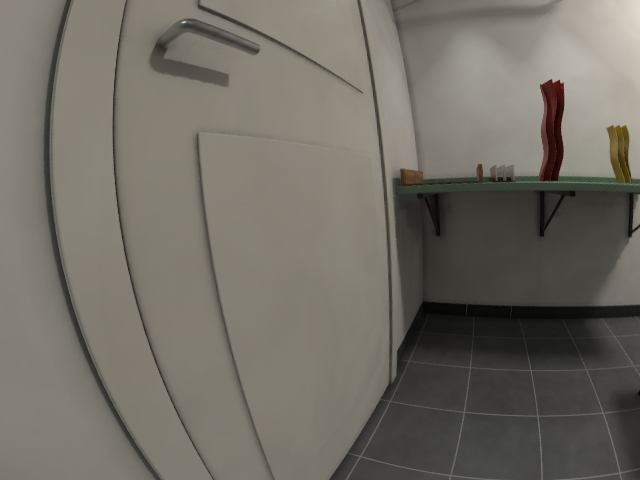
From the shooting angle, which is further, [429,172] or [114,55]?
[429,172]

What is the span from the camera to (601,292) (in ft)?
3.46

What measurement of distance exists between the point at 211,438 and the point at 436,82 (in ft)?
5.86

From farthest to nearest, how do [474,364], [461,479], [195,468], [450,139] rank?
[450,139], [474,364], [461,479], [195,468]

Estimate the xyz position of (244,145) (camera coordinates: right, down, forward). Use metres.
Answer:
(-0.108, -0.135, 0.380)

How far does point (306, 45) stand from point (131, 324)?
594 millimetres

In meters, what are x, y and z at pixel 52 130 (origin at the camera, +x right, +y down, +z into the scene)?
(-0.236, -0.097, 0.157)

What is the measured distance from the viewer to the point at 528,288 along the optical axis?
4.321ft

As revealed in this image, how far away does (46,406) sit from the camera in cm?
14.9

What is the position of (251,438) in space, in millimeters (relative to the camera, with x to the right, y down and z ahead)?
(-115, 332, 385)

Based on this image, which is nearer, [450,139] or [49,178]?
[49,178]

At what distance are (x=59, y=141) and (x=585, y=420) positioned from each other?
1424 mm

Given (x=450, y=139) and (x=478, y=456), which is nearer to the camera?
(x=478, y=456)

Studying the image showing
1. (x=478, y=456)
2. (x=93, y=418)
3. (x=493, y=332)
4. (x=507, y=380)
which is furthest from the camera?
(x=493, y=332)

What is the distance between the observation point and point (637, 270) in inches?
35.31

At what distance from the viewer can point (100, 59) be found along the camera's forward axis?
0.18 metres

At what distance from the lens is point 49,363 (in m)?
0.16

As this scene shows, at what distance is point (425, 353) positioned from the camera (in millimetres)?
1246

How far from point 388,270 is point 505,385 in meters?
0.72

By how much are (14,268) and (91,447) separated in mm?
207

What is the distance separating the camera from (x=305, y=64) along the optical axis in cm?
51.8

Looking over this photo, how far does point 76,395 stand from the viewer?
182 mm

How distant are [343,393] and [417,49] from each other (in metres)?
1.77
